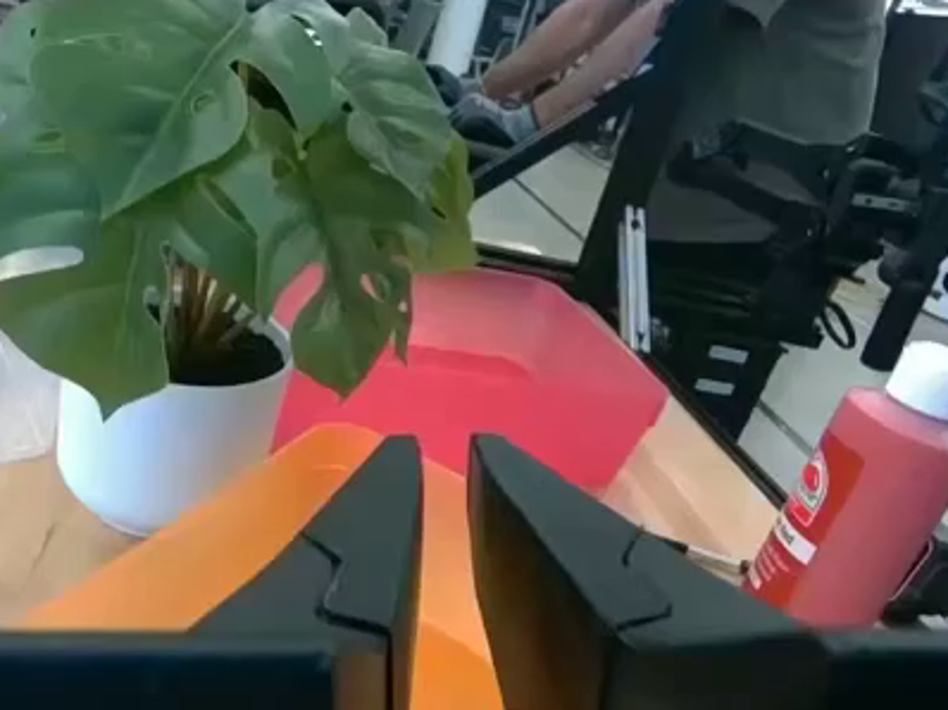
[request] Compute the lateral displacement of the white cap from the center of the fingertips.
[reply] The off-center distance of the white cap from the gripper centerline is 0.201 meters right.
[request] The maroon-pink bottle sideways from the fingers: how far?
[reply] The TCP must translate sideways to align with the maroon-pink bottle, by 0.187 meters right.
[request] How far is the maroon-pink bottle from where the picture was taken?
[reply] From the lens, the maroon-pink bottle is about 0.290 meters away.
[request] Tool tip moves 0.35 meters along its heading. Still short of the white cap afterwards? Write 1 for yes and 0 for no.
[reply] 0
